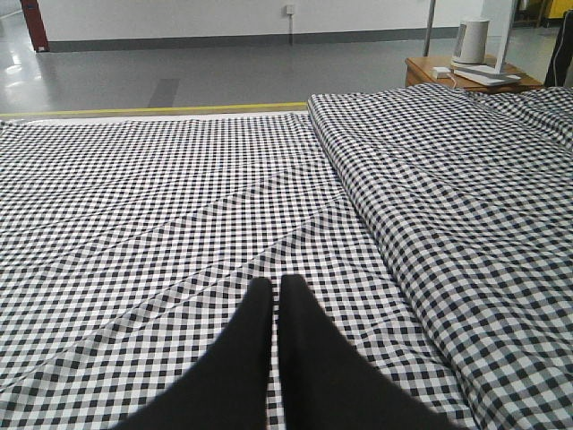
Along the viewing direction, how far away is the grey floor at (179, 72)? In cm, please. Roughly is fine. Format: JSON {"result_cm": 388}
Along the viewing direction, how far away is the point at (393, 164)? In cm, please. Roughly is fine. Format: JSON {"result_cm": 97}
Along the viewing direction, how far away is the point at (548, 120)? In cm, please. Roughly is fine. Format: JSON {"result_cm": 121}
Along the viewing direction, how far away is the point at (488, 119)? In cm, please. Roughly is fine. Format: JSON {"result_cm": 114}
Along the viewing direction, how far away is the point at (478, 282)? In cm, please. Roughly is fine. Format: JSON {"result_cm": 63}
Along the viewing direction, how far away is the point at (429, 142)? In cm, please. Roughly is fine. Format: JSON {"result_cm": 106}
